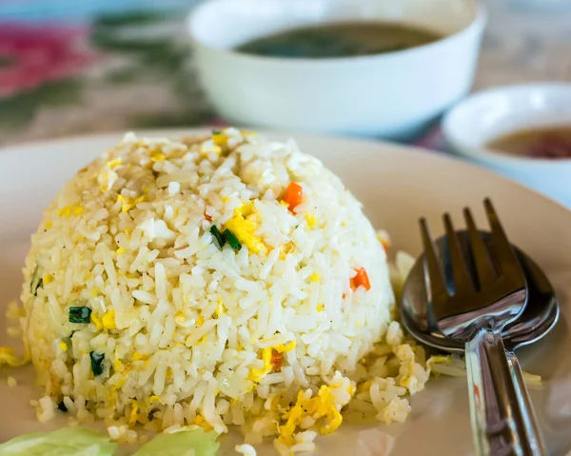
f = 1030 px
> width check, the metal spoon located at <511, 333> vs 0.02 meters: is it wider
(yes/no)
Yes.
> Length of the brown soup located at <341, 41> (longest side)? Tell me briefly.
My estimate is 0.085 meters.
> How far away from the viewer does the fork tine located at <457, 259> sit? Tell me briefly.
The camera is 0.300 meters from the fork tine located at <457, 259>.
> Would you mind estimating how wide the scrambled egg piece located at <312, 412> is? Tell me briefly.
Maybe 0.012 meters.
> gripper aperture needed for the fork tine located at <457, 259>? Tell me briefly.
My estimate is 0.004 meters.
